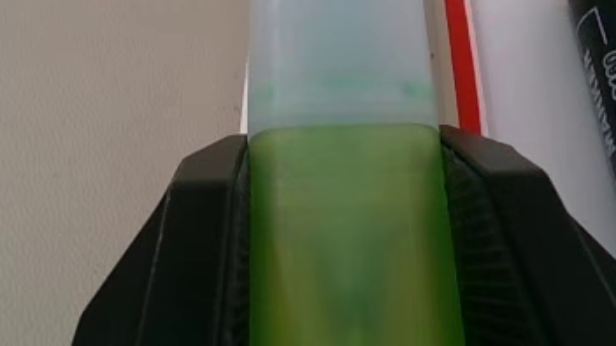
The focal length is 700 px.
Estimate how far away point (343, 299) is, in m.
0.081
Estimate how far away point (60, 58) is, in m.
0.139
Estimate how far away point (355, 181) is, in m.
0.087
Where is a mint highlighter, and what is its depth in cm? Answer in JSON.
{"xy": [357, 339], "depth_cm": 7.9}
